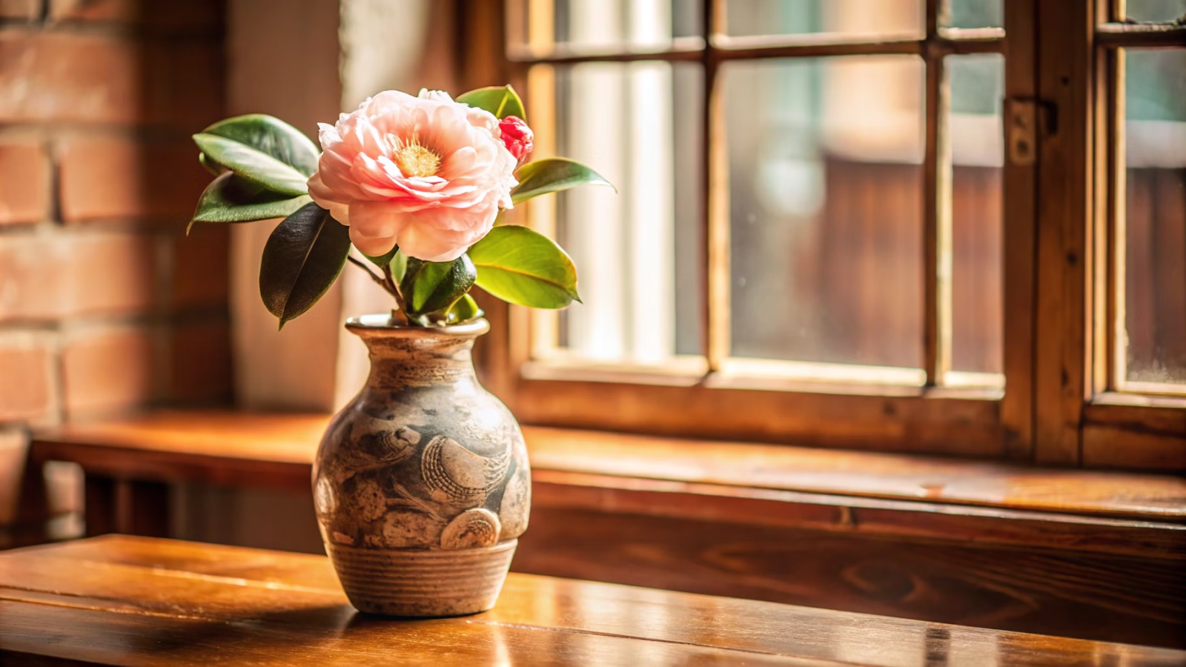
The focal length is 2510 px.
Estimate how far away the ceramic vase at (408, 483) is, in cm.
135.4
